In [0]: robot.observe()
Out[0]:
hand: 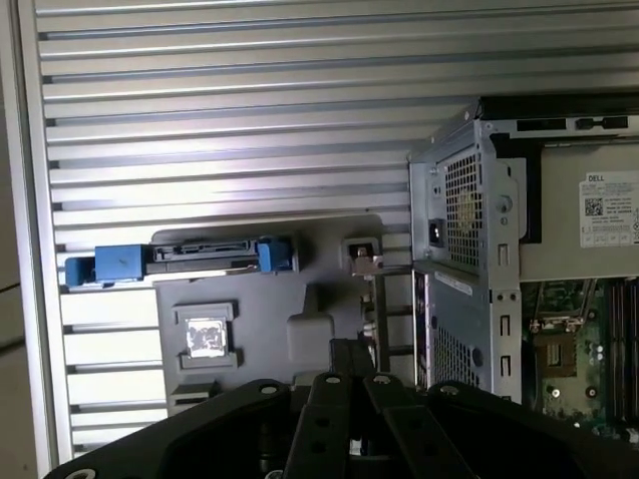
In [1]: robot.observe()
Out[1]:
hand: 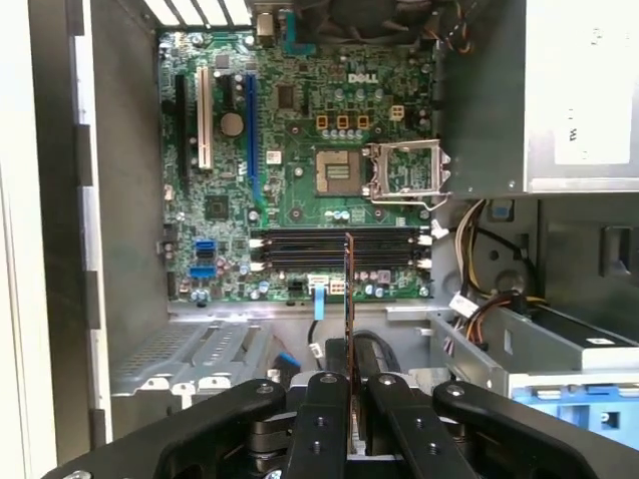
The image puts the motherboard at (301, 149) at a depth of 360 millimetres.
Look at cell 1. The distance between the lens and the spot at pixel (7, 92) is 363 millimetres.
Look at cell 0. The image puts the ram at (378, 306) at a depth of 298 millimetres.
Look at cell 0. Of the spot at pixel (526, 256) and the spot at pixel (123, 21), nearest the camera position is the spot at pixel (526, 256).
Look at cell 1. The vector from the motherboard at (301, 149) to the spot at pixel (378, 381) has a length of 276 millimetres.
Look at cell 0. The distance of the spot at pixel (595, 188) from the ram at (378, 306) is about 157 millimetres.
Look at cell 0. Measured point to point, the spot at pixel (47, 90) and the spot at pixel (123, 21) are 97 millimetres apart.
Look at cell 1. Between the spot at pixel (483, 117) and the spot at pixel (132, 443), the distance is 278 millimetres.
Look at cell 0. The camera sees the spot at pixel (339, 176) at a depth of 375 millimetres.
